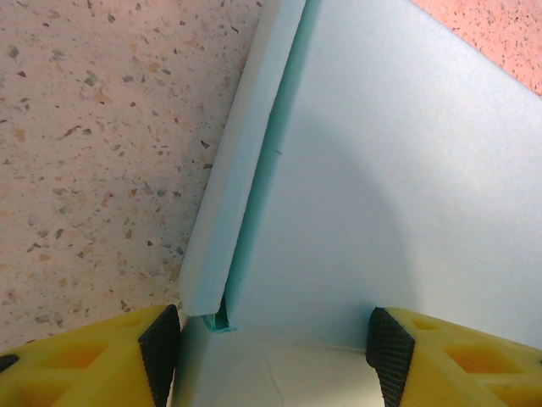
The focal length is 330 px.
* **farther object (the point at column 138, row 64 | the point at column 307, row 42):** The point at column 138, row 64
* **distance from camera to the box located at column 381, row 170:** 9.2 centimetres
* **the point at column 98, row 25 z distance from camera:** 10.1 centimetres
